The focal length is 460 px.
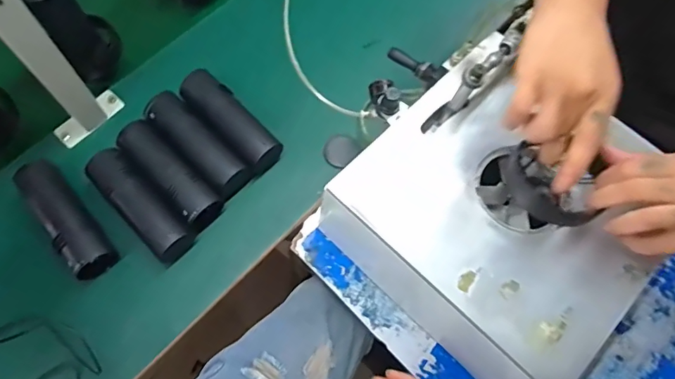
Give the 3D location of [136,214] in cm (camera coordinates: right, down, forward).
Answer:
(-25.5, 3.2, 55.7)

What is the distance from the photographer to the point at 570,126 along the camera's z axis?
0.444 m

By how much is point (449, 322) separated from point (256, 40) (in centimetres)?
54.3

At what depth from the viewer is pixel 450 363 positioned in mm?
588

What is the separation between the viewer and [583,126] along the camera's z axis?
1.396 ft

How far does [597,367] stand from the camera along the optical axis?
60.7cm

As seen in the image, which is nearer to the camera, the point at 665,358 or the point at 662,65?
the point at 665,358

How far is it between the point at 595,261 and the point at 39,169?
655mm

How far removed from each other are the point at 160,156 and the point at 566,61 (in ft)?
1.533

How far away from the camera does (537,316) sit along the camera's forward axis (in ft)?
1.504

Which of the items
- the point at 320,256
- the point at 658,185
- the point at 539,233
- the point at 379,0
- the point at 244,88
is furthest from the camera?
the point at 379,0

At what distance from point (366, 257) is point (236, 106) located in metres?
0.276

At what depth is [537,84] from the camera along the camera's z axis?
0.424 meters

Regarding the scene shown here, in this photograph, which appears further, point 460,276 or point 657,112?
point 657,112

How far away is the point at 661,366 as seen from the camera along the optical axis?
2.011 ft

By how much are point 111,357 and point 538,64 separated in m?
0.590

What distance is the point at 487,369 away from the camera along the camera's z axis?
0.583m

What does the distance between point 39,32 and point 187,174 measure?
0.227 m

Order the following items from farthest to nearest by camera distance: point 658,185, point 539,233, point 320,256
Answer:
point 320,256 → point 539,233 → point 658,185

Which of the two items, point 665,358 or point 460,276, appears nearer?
point 460,276

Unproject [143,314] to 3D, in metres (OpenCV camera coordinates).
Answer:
(-0.261, 0.168, 0.589)

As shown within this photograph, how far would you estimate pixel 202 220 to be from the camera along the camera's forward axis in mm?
585

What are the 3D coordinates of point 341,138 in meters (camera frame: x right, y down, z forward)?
(0.004, -0.073, 0.669)
